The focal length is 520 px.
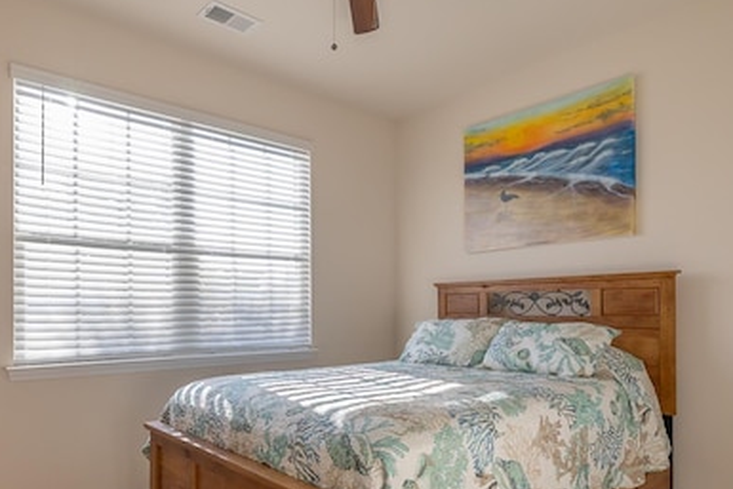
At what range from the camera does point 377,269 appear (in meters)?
4.24

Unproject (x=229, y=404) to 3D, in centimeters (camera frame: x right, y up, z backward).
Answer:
(-54, -64, -203)

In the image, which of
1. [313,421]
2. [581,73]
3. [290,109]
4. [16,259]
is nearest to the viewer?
[313,421]

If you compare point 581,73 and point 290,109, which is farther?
point 290,109

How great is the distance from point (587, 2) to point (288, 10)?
1.59 metres

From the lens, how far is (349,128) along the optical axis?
165 inches

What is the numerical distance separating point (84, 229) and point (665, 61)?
3.31m

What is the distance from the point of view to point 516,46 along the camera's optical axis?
3.29 m

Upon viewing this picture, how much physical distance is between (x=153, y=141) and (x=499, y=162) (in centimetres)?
221

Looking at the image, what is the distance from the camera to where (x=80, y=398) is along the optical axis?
9.21ft

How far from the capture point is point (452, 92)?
3.97 m

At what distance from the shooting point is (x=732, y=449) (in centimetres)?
243

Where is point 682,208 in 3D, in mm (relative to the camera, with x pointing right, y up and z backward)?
(1714, 185, -2746)

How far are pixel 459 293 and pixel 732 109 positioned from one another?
1.91 meters

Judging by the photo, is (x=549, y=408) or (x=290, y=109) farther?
(x=290, y=109)

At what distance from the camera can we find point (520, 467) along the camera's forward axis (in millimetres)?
1685

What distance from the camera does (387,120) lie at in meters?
4.46

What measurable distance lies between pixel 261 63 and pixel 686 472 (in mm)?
3505

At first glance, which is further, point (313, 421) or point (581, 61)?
point (581, 61)

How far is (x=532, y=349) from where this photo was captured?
265 cm

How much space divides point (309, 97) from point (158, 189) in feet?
4.37

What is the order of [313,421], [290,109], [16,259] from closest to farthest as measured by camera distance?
1. [313,421]
2. [16,259]
3. [290,109]

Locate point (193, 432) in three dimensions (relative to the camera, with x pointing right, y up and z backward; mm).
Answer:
(-739, -817, -2184)
